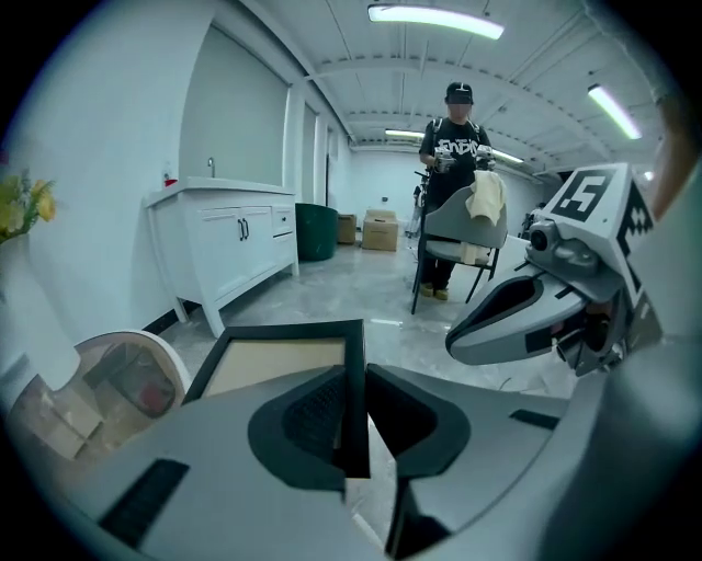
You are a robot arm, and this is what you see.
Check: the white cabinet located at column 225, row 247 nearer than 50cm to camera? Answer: No.
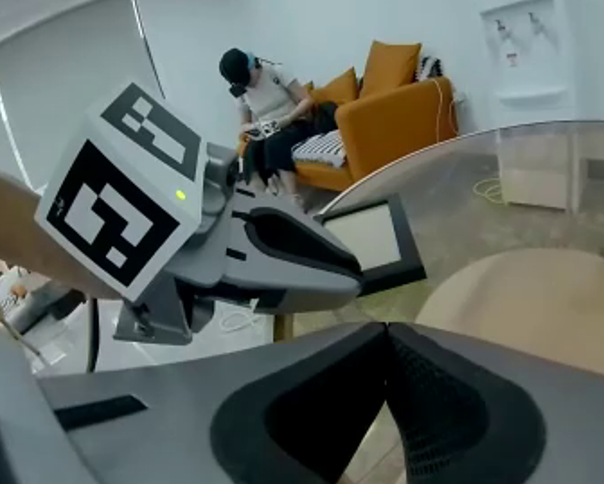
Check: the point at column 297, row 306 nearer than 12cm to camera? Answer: No.
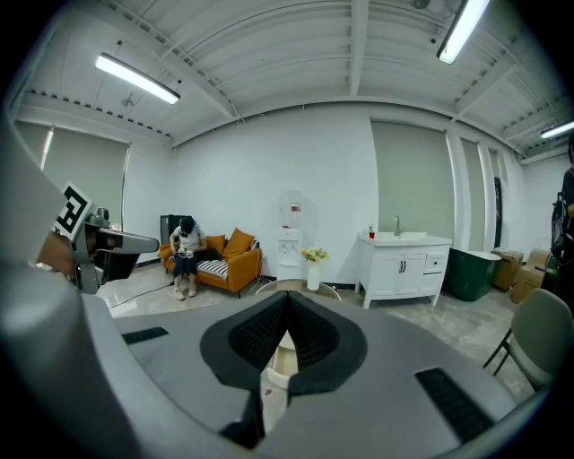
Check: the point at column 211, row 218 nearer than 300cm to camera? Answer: Yes.
